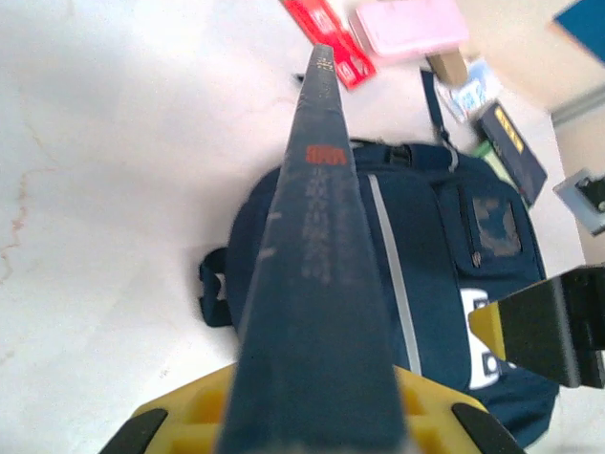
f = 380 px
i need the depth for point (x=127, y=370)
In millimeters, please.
287
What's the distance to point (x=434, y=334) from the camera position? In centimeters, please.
37.1
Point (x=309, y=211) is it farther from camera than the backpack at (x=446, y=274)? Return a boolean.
false
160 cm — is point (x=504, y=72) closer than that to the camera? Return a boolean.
true
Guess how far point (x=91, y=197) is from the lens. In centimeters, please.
30.9
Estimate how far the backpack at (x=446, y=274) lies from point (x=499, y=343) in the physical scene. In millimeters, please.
180
